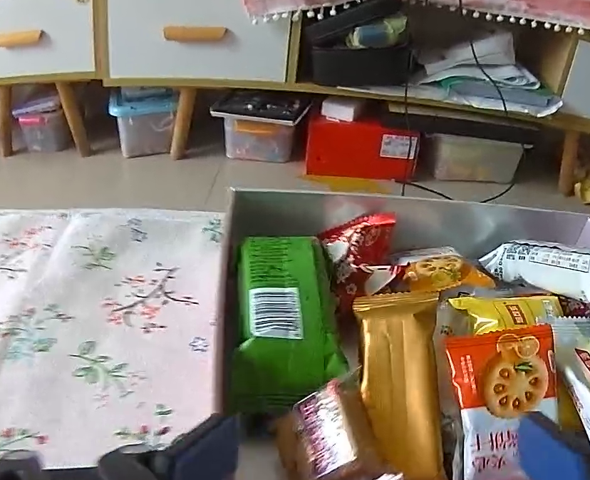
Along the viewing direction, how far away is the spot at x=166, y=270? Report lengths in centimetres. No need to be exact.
It's about 32 cm away.
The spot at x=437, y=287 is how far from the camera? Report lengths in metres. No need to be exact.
About 0.28 m from the camera.
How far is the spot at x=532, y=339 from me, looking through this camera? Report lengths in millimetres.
I'd say 215 mm.
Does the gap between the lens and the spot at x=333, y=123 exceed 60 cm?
Yes
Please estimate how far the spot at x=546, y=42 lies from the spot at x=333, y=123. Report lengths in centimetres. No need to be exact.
About 50 cm, straight-line.
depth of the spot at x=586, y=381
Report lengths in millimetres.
Approximately 206 mm.
